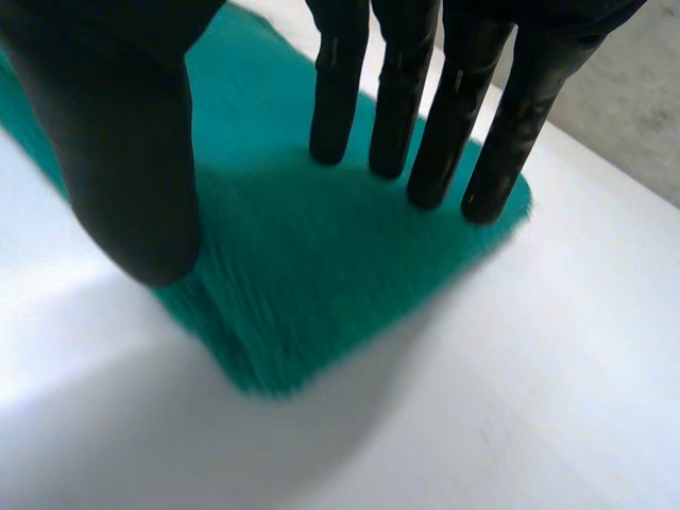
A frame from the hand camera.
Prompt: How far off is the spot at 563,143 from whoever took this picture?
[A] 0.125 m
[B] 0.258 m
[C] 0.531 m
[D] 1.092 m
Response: [C] 0.531 m

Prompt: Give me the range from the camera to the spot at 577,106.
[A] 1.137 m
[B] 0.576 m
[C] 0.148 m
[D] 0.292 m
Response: [B] 0.576 m

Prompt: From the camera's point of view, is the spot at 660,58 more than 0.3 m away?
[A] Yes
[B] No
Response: [A] Yes

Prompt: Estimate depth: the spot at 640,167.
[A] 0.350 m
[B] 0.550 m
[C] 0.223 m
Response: [B] 0.550 m

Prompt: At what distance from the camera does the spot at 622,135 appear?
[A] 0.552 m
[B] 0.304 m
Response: [A] 0.552 m

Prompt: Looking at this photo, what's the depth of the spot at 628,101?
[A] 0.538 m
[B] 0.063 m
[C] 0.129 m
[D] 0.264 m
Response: [A] 0.538 m

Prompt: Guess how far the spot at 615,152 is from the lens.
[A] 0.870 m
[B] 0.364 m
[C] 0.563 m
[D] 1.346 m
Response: [C] 0.563 m

